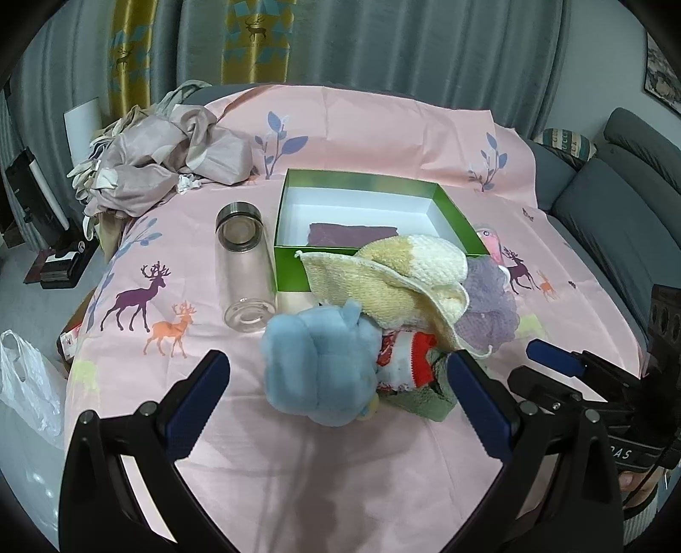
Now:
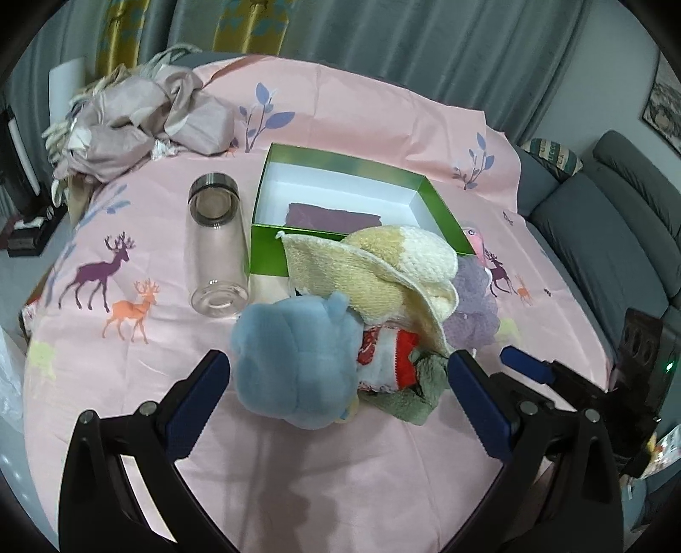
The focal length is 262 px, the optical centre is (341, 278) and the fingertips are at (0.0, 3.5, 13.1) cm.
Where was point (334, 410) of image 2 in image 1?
[353, 407]
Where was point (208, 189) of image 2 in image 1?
[233, 217]
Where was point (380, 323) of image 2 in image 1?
[397, 327]
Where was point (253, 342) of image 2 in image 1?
[277, 350]
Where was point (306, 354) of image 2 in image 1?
[325, 359]
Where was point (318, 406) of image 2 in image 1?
[337, 404]
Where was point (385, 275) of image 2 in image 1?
[393, 282]
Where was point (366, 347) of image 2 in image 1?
[384, 350]
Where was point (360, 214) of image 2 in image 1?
[378, 228]
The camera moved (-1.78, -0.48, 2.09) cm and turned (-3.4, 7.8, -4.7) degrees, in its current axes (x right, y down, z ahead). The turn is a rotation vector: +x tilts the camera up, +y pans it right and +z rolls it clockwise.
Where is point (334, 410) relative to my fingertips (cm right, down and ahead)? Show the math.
In image 1: (353, 407)
Lens distortion: small
Corrected for the turn = (353, 407) rotated by (3.4, -7.8, 4.7) degrees = (308, 388)
Shift in x = 308 − 334 = -26 px
Pixels from centre = 308 − 341 = -33 px
Depth = (focal length × move right − pixels from centre × move ahead) ÷ shift = (262 × (-1.78) − (-33) × 2.09) ÷ (-26) = (-466.36 − (-68.97)) ÷ (-26) = -397.39 ÷ (-26) = 15.3 cm
Right of the camera ≈ -0.4 cm
Down from the camera ≈ 8.5 cm
Offset = (right, down, depth) − fingertips = (-0.4, 8.5, 15.3) − (0.0, 3.5, 13.1) = (-0.4, 5.0, 2.2) cm
Would the fingertips close on that exact spot? no
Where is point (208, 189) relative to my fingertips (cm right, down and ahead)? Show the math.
In image 1: (233, 217)
Lens distortion: too large to triangulate
Estimated depth ≈ 25.8 cm
Right of the camera ≈ -15.2 cm
Down from the camera ≈ -10.1 cm
Offset = (right, down, depth) − fingertips = (-15.2, -10.1, 25.8) − (0.0, 3.5, 13.1) = (-15.2, -13.6, 12.7) cm
Would the fingertips close on that exact spot? no
